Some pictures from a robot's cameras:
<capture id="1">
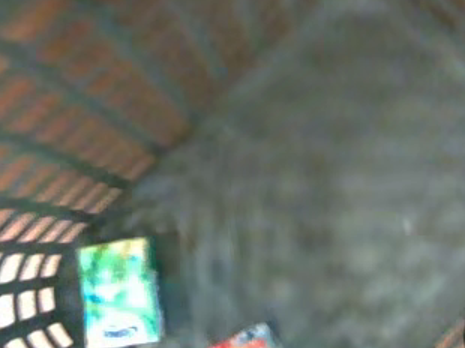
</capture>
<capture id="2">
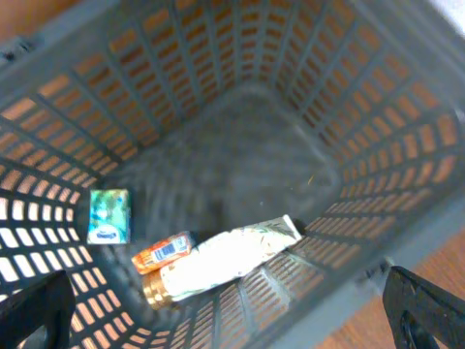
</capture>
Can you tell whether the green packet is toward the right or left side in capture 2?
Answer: left
